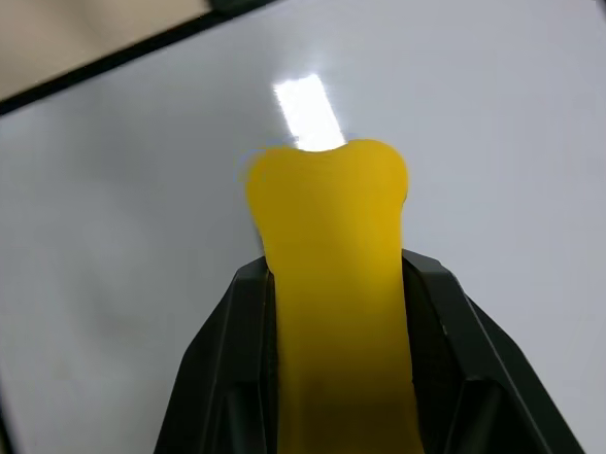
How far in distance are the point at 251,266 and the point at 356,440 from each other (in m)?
0.040

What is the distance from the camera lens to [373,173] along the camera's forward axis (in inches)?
3.56

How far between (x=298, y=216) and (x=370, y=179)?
18 mm

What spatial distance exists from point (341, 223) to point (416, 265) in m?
0.018

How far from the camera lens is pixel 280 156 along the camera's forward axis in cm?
9.1

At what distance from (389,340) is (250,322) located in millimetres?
29

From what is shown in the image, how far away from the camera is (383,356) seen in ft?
0.258

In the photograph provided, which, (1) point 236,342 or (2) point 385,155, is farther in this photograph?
(2) point 385,155

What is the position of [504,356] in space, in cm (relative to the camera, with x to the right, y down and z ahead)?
(3.2, 2.1, 6.5)

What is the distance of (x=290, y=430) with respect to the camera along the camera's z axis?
0.077 m

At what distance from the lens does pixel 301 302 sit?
0.268ft

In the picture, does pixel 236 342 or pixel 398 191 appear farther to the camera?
pixel 398 191

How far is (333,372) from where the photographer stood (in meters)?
0.078

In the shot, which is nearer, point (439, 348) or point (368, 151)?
point (439, 348)

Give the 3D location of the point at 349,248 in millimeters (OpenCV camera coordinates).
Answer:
(10, 4, 84)

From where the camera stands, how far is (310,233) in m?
0.085

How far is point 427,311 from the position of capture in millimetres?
74

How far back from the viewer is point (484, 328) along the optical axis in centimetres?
6.8

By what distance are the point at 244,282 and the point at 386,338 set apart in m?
0.030

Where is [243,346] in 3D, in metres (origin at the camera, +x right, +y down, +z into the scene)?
(-0.009, 0.019, 0.065)
